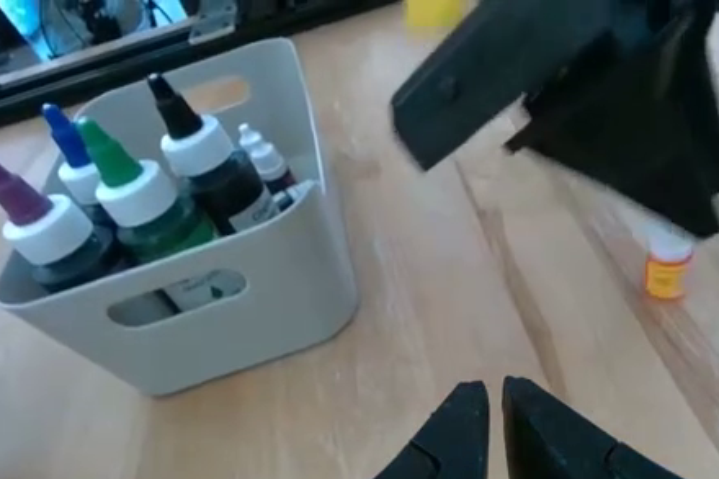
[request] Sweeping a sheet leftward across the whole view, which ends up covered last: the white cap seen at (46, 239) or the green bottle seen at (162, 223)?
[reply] The white cap
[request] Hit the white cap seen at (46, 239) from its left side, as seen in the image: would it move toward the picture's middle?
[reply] Yes
